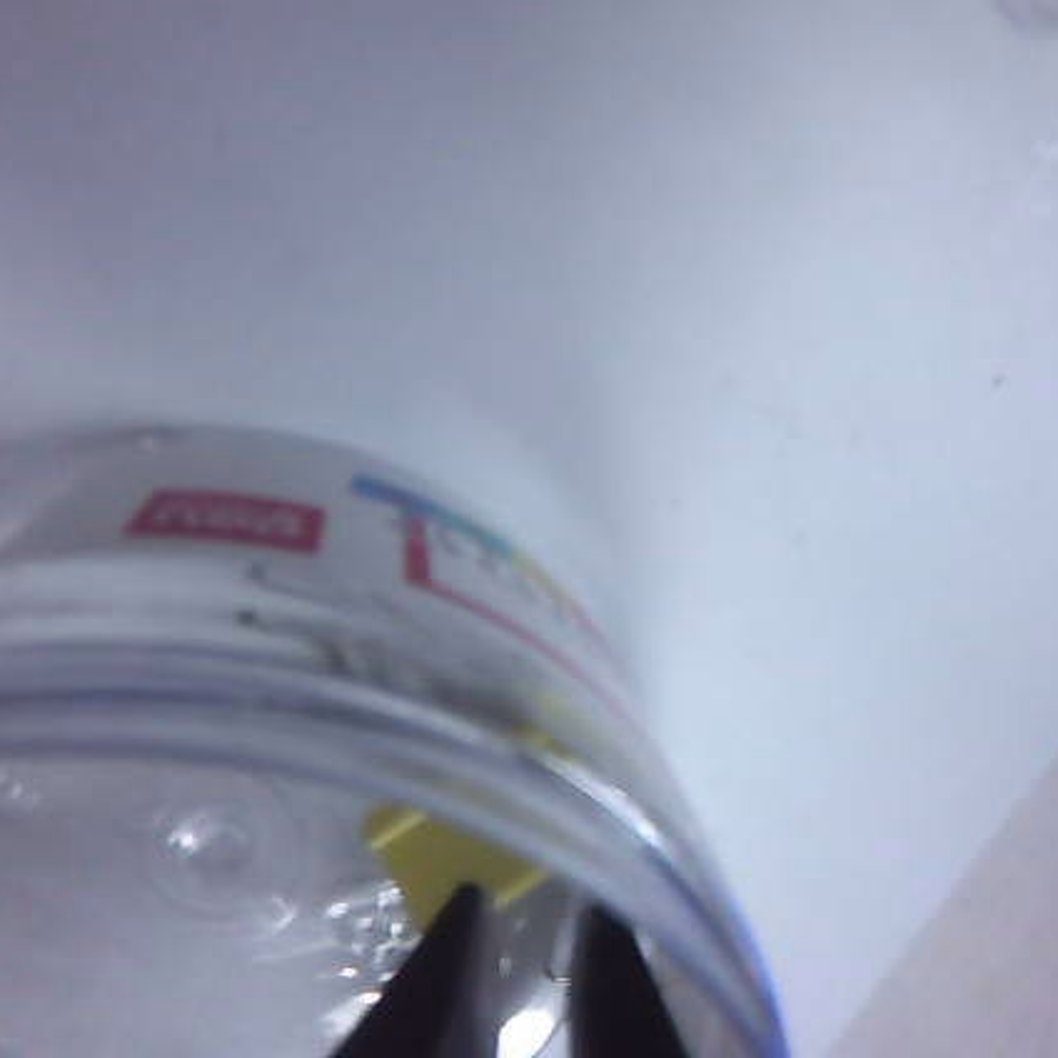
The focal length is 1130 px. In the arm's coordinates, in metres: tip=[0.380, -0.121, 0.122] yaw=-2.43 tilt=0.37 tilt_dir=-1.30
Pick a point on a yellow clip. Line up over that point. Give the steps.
Yellow clip: pixel (437, 852)
Going straight down, the gripper lands at: (523, 755)
Error right in the image ≈ -0.009 m
Error up in the image ≈ -0.015 m
Image right, in the arm's axes = (cos(yaw), sin(yaw)) = (cos(-2.43), sin(-2.43)) = (-0.757, -0.653)
Image up, in the arm's axes = (-sin(yaw), cos(yaw)) = (0.653, -0.757)
Move = error right · image right + error up · image up = -0.009 · (-0.757, -0.653) + (-0.015) · (0.653, -0.757) = (-0.003, 0.017) m
Goal = tip + move = (0.380, -0.121) + (-0.003, 0.017) = (0.377, -0.104) m
Length of the move = √((-0.003)² + 0.017²) = 0.017 m
Lined up to begin with (within 0.02 m)? 0.017 < 0.02, so yes
